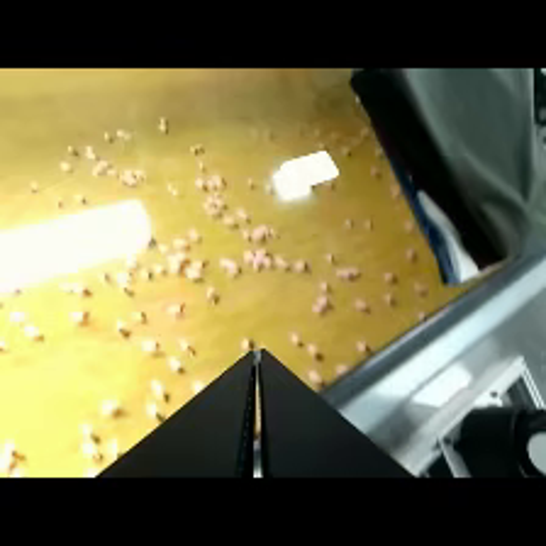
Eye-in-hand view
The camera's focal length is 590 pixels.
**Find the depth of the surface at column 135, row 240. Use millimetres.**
The camera is 591 mm from the surface at column 135, row 240.

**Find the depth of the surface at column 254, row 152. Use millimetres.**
The camera is 717 mm from the surface at column 254, row 152.

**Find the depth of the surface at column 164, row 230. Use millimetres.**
The camera is 613 mm from the surface at column 164, row 230.

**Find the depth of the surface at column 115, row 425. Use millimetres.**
The camera is 534 mm from the surface at column 115, row 425.

